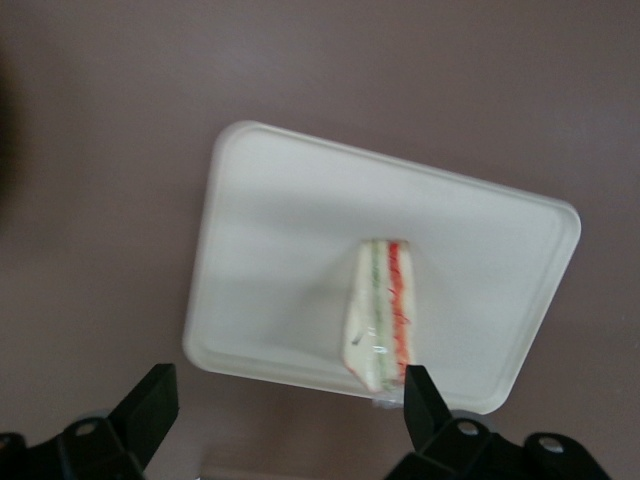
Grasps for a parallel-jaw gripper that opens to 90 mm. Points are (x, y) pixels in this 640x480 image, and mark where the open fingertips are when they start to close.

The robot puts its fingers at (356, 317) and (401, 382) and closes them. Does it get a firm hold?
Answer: No

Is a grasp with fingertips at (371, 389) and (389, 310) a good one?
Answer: No

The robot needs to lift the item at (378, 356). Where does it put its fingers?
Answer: [[338, 324], [424, 337]]

